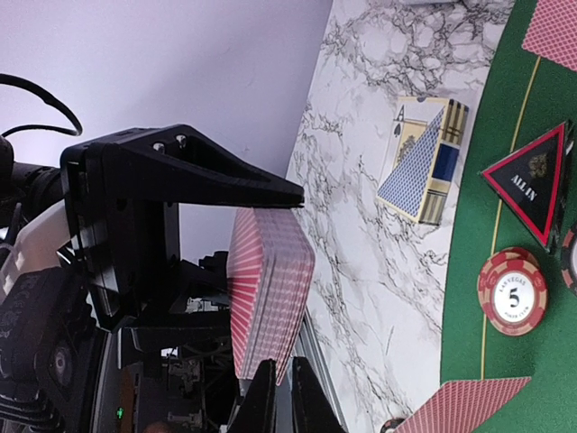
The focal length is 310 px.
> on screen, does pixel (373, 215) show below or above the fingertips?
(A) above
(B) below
A
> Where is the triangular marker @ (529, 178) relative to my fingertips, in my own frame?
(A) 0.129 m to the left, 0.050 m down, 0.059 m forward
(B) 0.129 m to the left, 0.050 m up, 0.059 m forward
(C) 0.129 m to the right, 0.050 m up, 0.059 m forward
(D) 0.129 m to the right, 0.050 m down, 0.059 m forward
C
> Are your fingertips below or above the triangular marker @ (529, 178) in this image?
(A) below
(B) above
A
